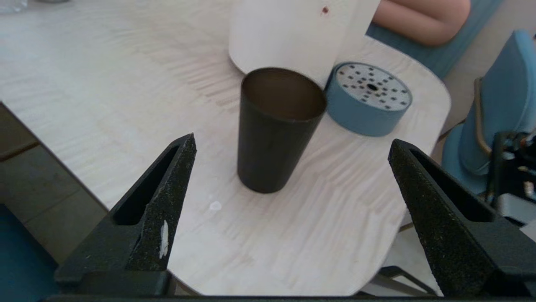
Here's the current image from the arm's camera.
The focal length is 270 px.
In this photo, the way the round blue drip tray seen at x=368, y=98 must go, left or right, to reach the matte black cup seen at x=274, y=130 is left.
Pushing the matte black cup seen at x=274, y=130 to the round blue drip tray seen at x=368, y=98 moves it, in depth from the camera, farther
